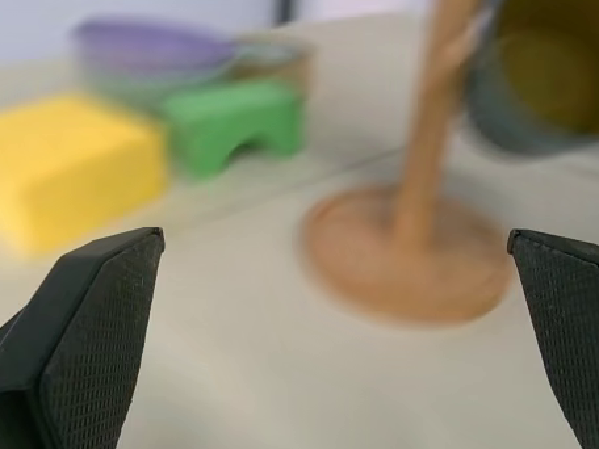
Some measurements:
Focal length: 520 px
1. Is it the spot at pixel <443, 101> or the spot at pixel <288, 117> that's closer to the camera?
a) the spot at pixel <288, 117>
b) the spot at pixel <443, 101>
b) the spot at pixel <443, 101>
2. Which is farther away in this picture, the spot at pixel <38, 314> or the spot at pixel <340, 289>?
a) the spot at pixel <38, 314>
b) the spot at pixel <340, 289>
b) the spot at pixel <340, 289>
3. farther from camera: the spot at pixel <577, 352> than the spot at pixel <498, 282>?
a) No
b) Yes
a) No
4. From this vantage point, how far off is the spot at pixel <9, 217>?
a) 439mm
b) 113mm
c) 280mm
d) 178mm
c) 280mm
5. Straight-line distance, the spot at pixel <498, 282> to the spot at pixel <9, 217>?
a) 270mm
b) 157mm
a) 270mm
